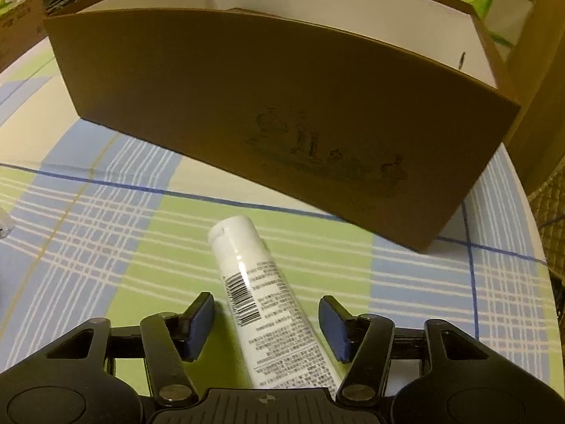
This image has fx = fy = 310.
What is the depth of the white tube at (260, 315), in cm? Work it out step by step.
Actual size: about 3.2 cm
Endpoints: (235, 330), (295, 296)
Apparent size = sqrt((295 - 235)^2 + (330 - 296)^2) = 69 px
Depth = focal length * actual size / apparent size = 310 * 3.2 / 69 = 14.4 cm
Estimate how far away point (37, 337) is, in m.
0.14
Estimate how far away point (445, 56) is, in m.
0.26
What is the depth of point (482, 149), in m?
0.11
